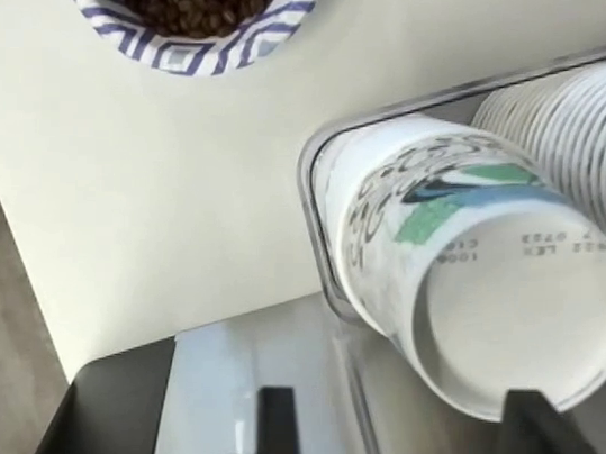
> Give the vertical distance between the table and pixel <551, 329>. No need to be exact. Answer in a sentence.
Relative to the table, the height of pixel <551, 329> is 284 millimetres.
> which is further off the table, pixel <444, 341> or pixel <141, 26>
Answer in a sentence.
The one that's higher is pixel <444, 341>.
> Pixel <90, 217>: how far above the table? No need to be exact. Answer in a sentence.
Relative to the table, the height of pixel <90, 217> is 0 millimetres.
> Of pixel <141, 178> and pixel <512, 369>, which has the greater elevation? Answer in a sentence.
The one that's higher is pixel <512, 369>.
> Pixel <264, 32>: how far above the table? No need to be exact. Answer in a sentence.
Relative to the table, the height of pixel <264, 32> is 34 millimetres.
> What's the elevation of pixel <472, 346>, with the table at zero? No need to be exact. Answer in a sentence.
Pixel <472, 346> is 283 millimetres above the table.
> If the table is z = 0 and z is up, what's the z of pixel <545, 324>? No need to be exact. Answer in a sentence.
Pixel <545, 324> is 284 millimetres above the table.
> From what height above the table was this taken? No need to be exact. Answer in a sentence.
The camera is 523 millimetres above the table.
